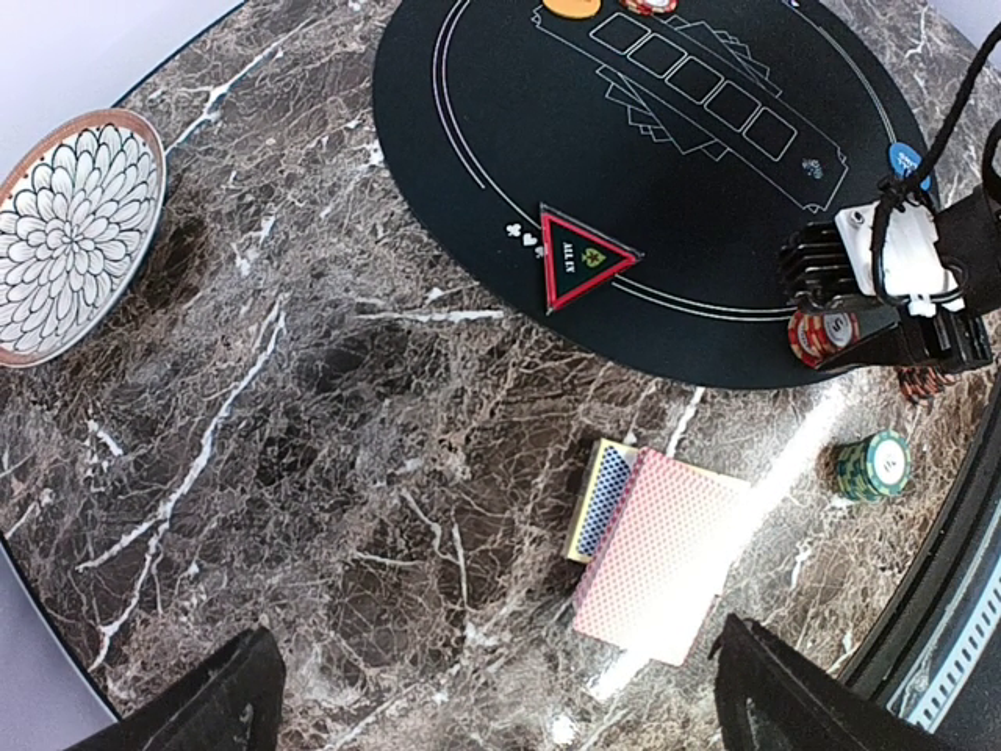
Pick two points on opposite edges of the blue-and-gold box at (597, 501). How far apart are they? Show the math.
Actual span ≈ 6.5 cm
Edge pixels: (578, 562), (618, 441)
Span in pixels = √((618 - 578)² + (562 - 441)²) = 127 px
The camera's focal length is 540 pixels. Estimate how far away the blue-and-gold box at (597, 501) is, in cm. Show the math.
Distance = focal length × actual span / span in pixels = 540 × 6.5 / 127 = 27.6 cm
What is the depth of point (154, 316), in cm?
30.8
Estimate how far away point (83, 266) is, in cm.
30.7
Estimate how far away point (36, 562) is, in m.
0.27
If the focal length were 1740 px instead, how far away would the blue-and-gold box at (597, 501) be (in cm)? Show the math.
Distance = focal length × actual span / span in pixels = 1740 × 6.5 / 127 = 89.1 cm
